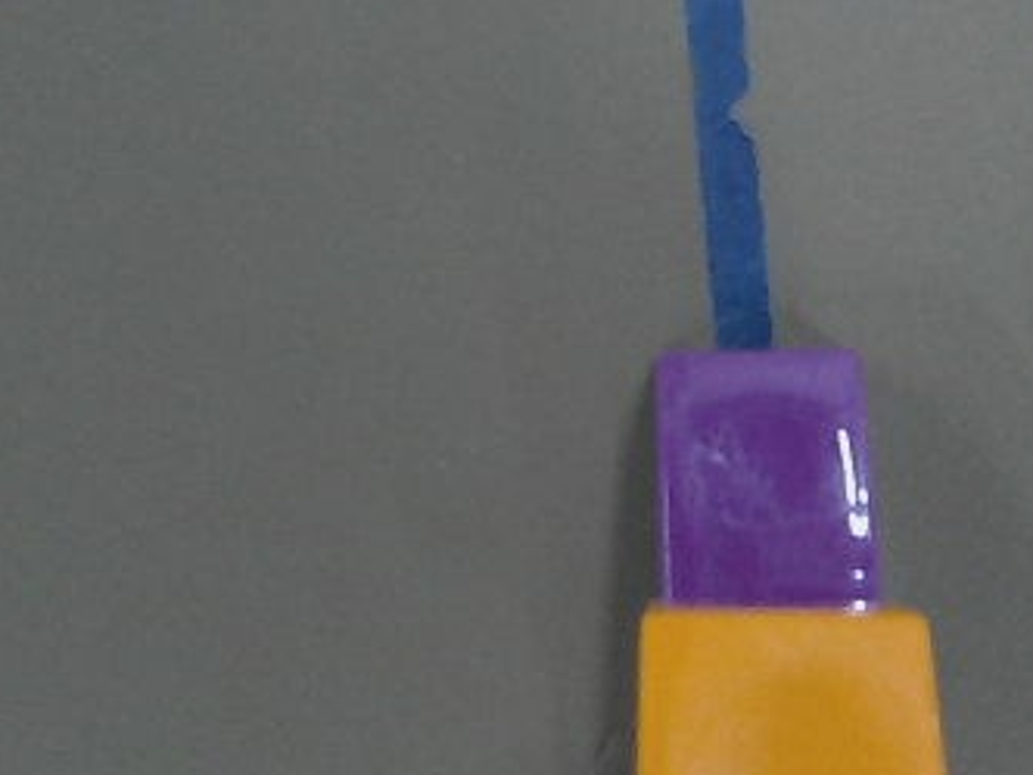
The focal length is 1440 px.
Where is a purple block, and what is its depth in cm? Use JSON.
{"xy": [763, 431], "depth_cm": 20.9}
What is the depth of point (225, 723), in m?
0.23
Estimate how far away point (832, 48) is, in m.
0.24
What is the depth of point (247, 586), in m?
0.23
